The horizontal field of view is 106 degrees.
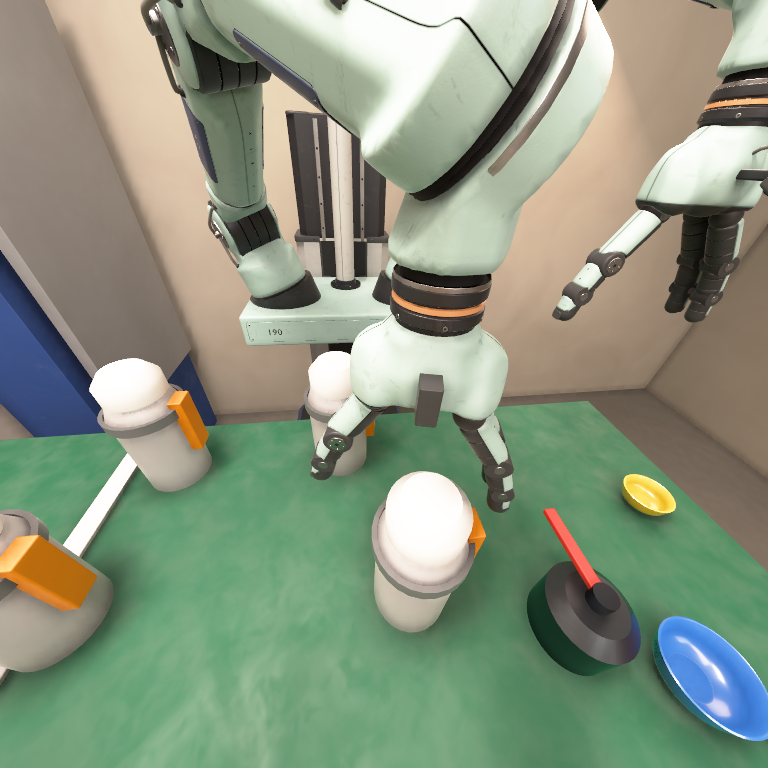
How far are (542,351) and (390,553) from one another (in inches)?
70.44

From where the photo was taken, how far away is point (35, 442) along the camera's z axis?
0.53m

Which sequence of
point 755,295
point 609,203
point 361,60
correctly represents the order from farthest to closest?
point 755,295 → point 609,203 → point 361,60

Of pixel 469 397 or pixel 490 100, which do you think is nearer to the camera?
pixel 490 100

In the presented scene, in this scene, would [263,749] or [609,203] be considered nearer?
[263,749]

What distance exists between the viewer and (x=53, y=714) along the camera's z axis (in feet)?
0.90

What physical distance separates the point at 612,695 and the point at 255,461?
543 millimetres

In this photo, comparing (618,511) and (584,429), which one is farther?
(584,429)

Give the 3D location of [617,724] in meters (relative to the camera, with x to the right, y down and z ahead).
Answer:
(0.229, 0.334, 0.285)

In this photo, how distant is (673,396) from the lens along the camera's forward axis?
6.206 ft

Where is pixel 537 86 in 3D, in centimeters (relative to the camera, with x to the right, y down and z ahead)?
(5.3, -10.3, 10.0)

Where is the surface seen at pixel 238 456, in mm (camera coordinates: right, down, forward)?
(-261, 130, 519)

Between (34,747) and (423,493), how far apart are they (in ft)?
1.37

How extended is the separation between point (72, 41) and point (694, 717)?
1.84 metres

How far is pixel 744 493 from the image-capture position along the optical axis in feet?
4.62

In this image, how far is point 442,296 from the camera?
15.3 centimetres

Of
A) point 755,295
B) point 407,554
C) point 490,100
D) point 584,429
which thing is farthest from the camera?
point 755,295

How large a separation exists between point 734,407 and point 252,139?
2473mm

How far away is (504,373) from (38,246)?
1.04 metres

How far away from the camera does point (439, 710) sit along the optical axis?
0.29 meters

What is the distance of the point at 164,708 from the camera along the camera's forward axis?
0.28m

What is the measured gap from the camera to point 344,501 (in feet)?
1.51

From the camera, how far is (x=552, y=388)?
194.3 centimetres
